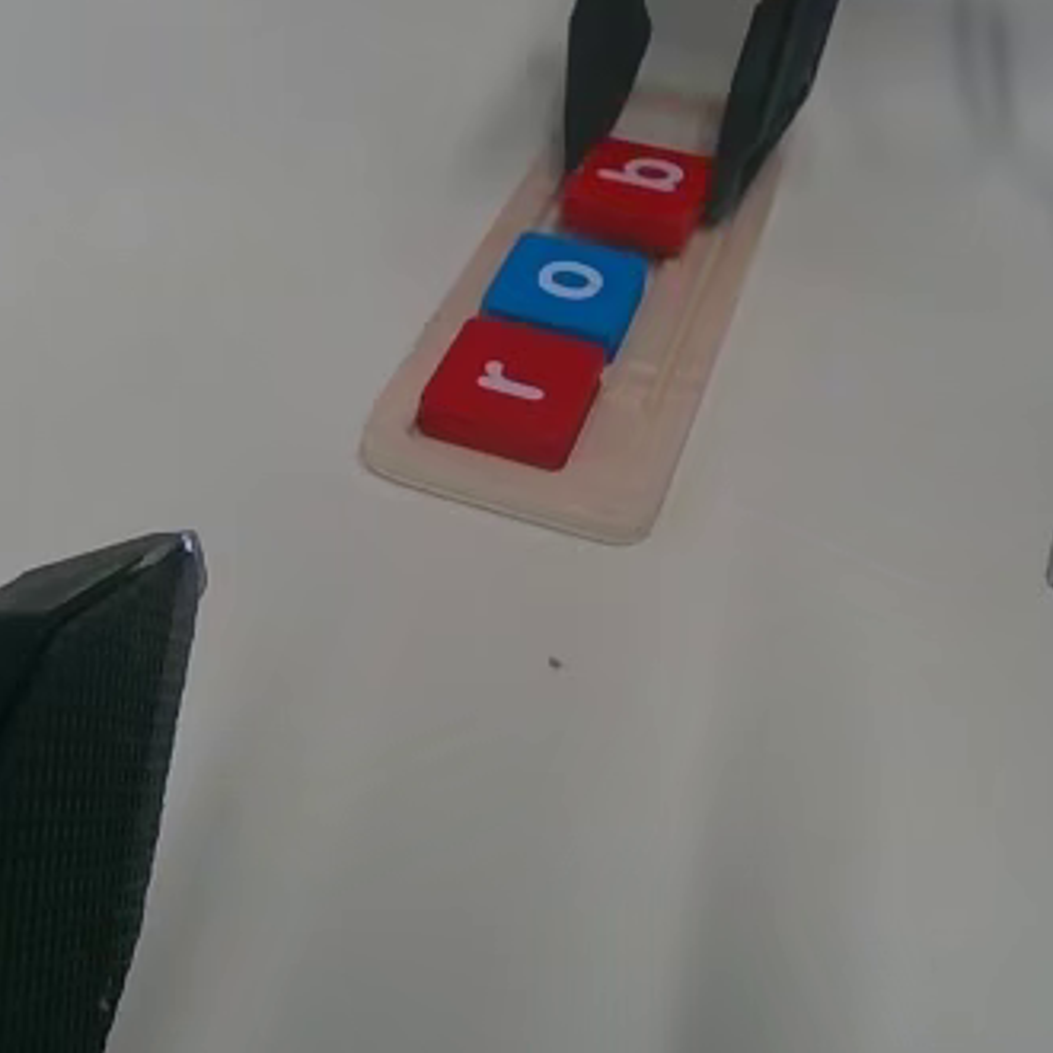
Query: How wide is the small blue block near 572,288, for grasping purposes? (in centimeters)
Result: About 3.1 cm, judging by the image.
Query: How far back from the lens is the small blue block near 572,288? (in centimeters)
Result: 27.7 cm from the camera.
